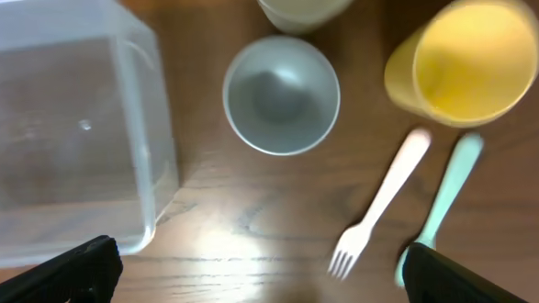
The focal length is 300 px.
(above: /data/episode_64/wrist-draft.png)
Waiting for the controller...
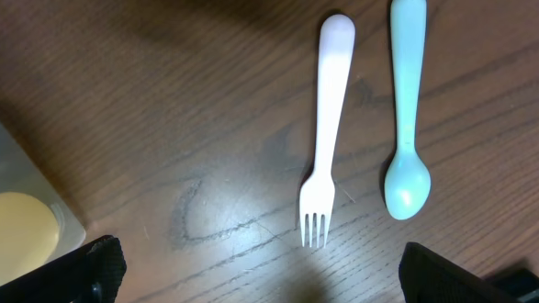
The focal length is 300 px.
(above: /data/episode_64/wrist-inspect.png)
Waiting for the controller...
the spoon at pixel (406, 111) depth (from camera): 20.7 cm
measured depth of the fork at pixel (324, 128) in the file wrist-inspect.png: 20.5 cm
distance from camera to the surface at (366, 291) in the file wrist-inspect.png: 25.1 cm
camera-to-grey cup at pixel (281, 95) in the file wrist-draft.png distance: 27.6 cm
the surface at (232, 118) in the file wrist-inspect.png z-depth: 20.7 cm
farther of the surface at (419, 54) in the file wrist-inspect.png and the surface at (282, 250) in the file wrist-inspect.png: the surface at (282, 250) in the file wrist-inspect.png
